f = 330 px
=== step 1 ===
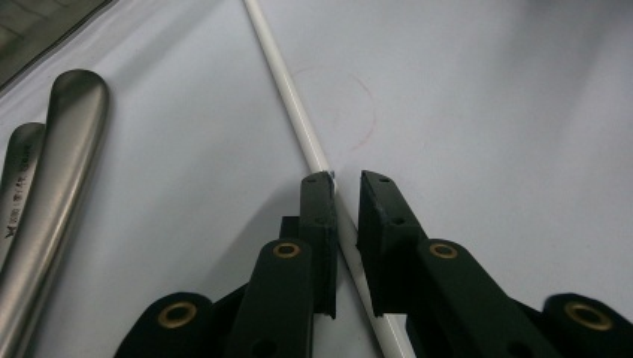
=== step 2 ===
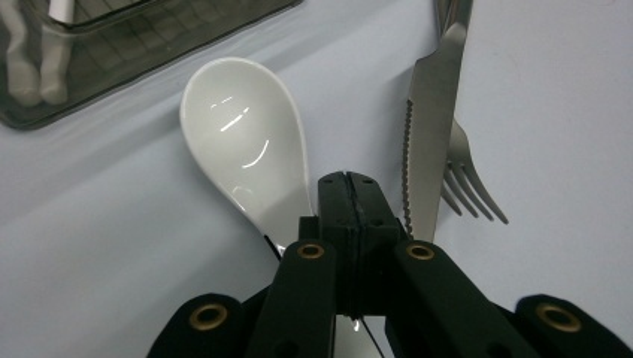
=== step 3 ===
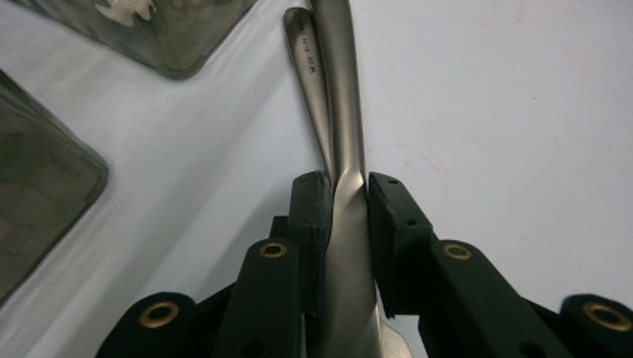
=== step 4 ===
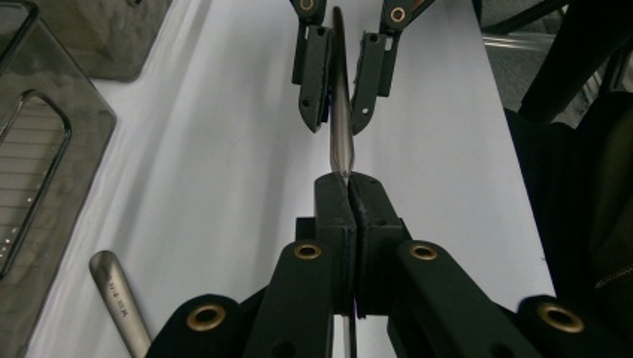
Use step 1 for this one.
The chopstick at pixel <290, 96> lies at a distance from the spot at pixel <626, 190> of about 5.5 inches.
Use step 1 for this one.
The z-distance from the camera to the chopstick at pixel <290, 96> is 4.9 inches.
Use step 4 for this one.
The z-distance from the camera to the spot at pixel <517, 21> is 45.5 inches.
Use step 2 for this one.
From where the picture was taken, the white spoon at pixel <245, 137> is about 5.1 inches away.
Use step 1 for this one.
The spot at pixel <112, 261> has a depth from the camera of 3.9 inches.
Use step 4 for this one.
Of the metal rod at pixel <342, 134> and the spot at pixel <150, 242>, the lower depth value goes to the metal rod at pixel <342, 134>.
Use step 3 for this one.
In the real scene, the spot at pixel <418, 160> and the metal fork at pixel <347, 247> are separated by 2.2 inches, point to point.
